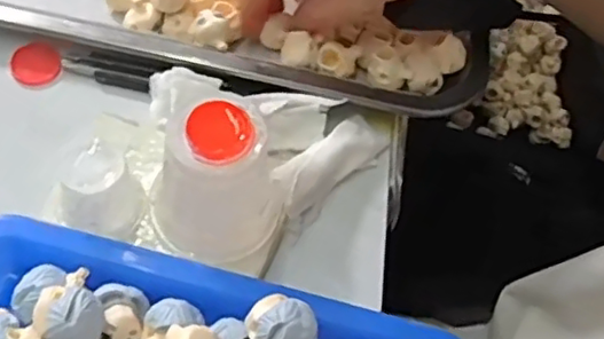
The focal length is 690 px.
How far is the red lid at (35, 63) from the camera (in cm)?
36.1
